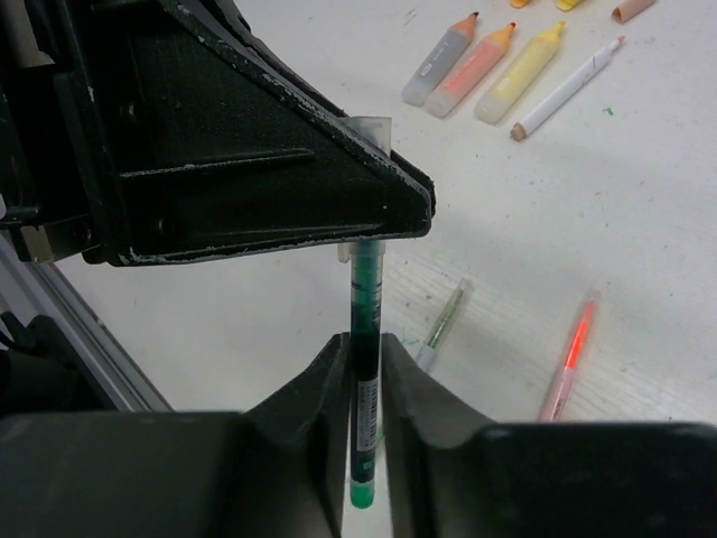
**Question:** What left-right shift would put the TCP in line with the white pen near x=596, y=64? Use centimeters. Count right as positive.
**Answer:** 17.2

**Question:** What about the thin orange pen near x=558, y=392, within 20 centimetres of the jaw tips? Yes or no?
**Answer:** yes

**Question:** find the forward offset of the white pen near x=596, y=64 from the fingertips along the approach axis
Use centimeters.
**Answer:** 24.8

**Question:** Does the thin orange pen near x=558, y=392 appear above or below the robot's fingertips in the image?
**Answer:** below

